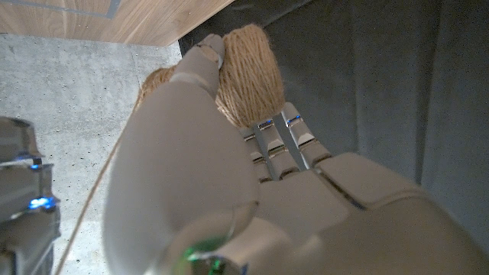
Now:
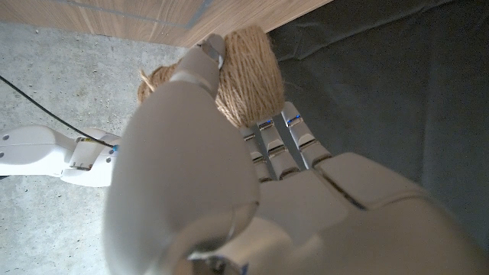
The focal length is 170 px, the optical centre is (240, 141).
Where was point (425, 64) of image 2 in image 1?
[348, 36]
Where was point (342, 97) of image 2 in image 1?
[285, 78]
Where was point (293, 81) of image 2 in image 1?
hidden
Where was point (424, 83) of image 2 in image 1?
[349, 55]
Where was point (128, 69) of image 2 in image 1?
[42, 73]
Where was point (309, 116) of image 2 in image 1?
hidden
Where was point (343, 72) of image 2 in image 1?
[282, 53]
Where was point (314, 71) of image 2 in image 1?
hidden
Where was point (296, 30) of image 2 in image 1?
[234, 14]
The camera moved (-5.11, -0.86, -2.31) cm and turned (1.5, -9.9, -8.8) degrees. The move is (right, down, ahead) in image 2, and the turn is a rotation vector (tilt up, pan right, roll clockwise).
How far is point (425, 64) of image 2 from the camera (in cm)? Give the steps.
In image 1: (348, 36)
Lens distortion: small, but non-square pixels can throw off triangulation
Depth ≈ 29.1 cm
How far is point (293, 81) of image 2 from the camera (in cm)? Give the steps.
In image 1: hidden, so can't triangulate
Depth ≈ 55.3 cm
